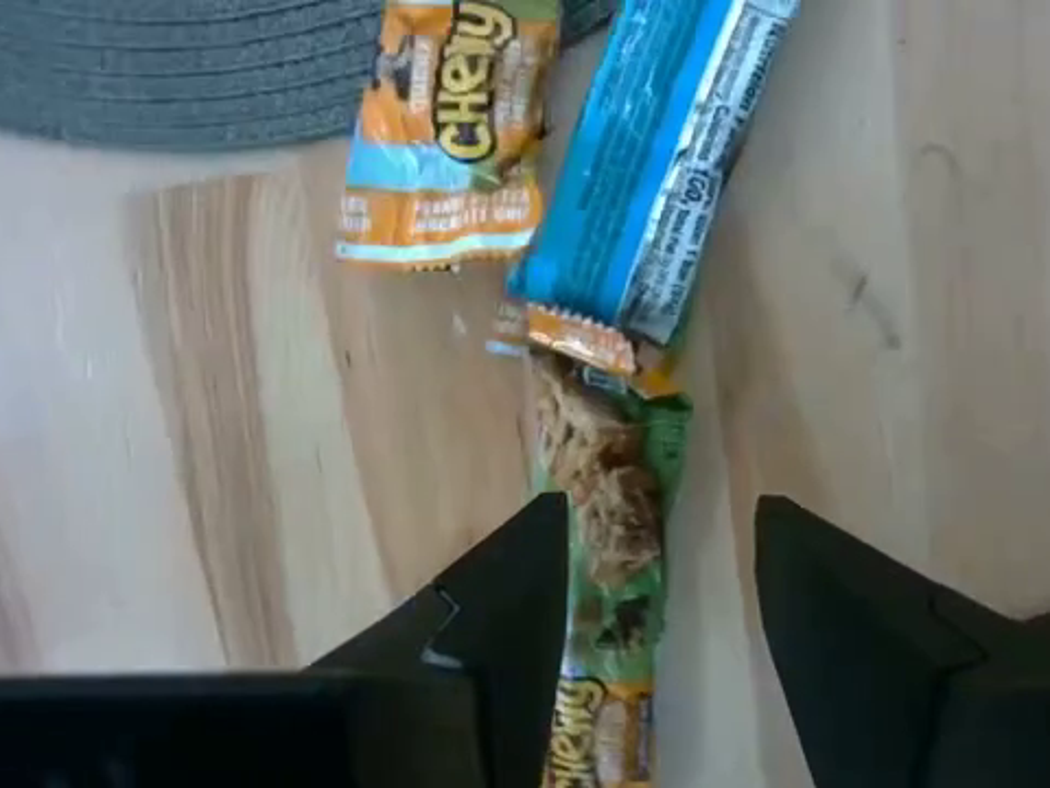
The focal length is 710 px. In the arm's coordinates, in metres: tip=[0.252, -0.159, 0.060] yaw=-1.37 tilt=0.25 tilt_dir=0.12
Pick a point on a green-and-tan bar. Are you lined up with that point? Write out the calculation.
Green-and-tan bar: at (607, 526)
Spot straight below the gripper: (639, 467)
Error right in the image ≈ -0.008 m
Error up in the image ≈ -0.013 m
Image right, in the arm's axes = (cos(yaw), sin(yaw)) = (cos(-1.37), sin(-1.37)) = (0.199, -0.980)
Image up, in the arm's axes = (-sin(yaw), cos(yaw)) = (0.980, 0.199)
Move = error right * image right + error up * image up = -0.008 * (0.199, -0.980) + (-0.013) * (0.980, 0.199) = (-0.014, 0.005) m
Target = tip + move = (0.252, -0.159) + (-0.014, 0.005) = (0.238, -0.154) m
Distance to move = sqrt((-0.014)^2 + 0.005^2) = 0.015 m
Lined up (within 0.02 m)? 0.015 < 0.02, so yes
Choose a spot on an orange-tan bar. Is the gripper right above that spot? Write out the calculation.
Orange-tan bar: at (438, 121)
Spot straight below the gripper: (639, 467)
Error right in the image ≈ -0.040 m
Error up in the image ≈ 0.069 m
Image right, in the arm's axes = (cos(yaw), sin(yaw)) = (cos(-1.37), sin(-1.37)) = (0.199, -0.980)
Image up, in the arm's axes = (-sin(yaw), cos(yaw)) = (0.980, 0.199)
Move = error right * image right + error up * image up = -0.040 * (0.199, -0.980) + 0.069 * (0.980, 0.199) = (0.060, 0.053) m
Target = tip + move = (0.252, -0.159) + (0.060, 0.053) = (0.312, -0.106) m
Distance to move = sqrt(0.060^2 + 0.053^2) = 0.080 m
Lined up (within 0.02 m)? 0.080 >= 0.02, so no
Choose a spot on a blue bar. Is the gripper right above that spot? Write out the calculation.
Blue bar: at (644, 163)
Spot straight below the gripper: (639, 467)
Error right in the image ≈ 0.000 m
Error up in the image ≈ 0.064 m
Image right, in the arm's axes = (cos(yaw), sin(yaw)) = (cos(-1.37), sin(-1.37)) = (0.199, -0.980)
Image up, in the arm's axes = (-sin(yaw), cos(yaw)) = (0.980, 0.199)
Move = error right * image right + error up * image up = 0.000 * (0.199, -0.980) + 0.064 * (0.980, 0.199) = (0.063, 0.013) m
Target = tip + move = (0.252, -0.159) + (0.063, 0.013) = (0.315, -0.146) m
Distance to move = sqrt(0.063^2 + 0.013^2) = 0.064 m
Lined up (within 0.02 m)? 0.064 >= 0.02, so no
